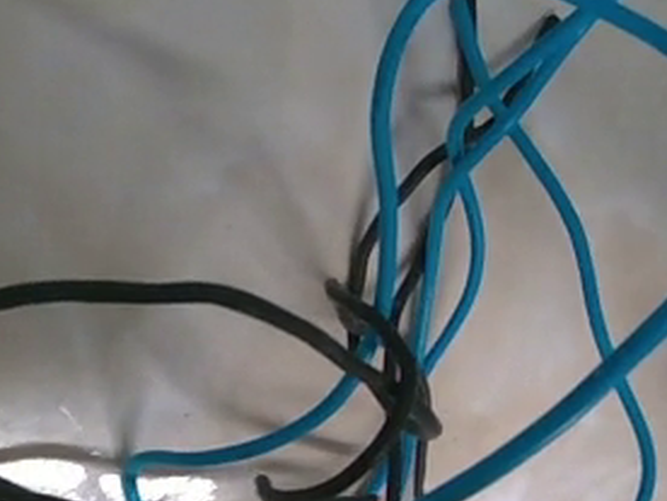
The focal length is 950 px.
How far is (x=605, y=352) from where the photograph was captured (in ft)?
0.532

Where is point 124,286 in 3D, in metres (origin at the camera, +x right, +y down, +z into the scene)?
(-0.024, 0.004, 0.110)

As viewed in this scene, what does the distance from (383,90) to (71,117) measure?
0.040 meters

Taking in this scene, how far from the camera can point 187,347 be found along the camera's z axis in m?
0.118

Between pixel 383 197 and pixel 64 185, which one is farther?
pixel 383 197

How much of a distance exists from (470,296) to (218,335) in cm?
4.1

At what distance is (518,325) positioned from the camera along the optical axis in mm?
149

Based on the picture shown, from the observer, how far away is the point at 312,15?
11.3 centimetres

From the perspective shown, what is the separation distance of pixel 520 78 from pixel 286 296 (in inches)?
1.69

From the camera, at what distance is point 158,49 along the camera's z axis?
104 mm

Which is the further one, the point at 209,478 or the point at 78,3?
the point at 209,478

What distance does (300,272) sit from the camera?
124 millimetres

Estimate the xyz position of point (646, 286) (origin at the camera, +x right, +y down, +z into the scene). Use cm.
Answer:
(5.3, 0.6, 16.4)

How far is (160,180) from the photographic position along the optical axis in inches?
4.30

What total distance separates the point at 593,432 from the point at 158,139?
101 millimetres

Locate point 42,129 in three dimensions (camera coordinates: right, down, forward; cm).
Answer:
(-3.1, -1.3, 10.0)

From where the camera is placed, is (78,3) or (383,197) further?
(383,197)

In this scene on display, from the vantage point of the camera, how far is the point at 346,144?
0.398 feet

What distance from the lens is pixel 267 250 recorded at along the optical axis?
4.72 inches

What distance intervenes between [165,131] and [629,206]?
8.1 cm
